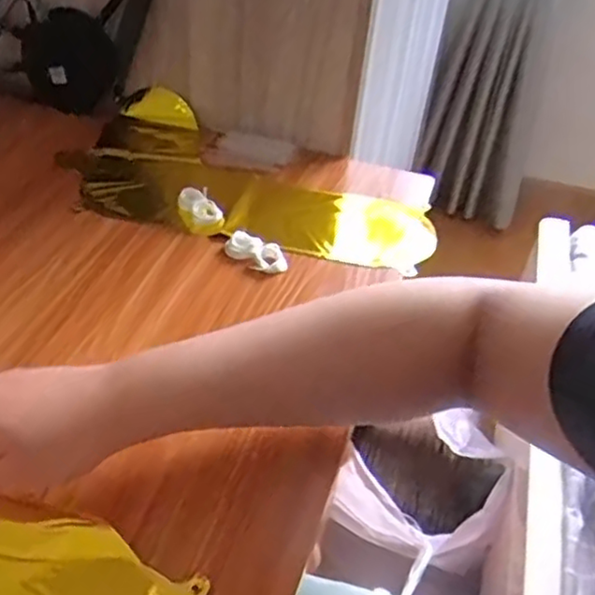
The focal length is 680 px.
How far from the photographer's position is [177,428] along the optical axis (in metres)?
0.399

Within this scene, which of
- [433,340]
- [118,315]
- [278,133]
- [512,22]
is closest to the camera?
[433,340]

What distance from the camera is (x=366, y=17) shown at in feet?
2.421

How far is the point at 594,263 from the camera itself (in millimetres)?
1293

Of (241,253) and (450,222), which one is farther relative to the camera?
(450,222)

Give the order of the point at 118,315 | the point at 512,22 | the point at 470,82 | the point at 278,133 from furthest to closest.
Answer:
the point at 470,82 → the point at 512,22 → the point at 278,133 → the point at 118,315

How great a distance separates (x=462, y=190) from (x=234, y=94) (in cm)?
170.5

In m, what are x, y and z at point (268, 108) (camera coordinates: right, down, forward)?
(-0.037, -0.226, 0.818)

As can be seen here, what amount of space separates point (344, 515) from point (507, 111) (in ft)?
4.383

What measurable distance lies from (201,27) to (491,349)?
532 mm

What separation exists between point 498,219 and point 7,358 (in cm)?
226.7

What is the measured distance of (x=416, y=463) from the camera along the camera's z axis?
3.379 ft

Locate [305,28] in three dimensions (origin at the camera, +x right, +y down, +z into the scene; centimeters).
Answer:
(0.7, -29.2, 75.0)

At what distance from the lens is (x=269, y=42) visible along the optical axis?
0.761 meters

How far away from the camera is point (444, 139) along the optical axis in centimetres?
210.4

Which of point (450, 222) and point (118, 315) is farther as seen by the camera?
point (450, 222)

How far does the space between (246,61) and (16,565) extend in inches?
23.61

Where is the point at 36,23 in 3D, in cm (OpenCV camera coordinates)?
(-30.0, -31.5, 76.3)

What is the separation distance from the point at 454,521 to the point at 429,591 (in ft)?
0.455

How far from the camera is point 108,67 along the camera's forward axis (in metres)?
0.781

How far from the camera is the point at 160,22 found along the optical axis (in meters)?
0.749

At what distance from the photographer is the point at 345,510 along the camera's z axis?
1.102m
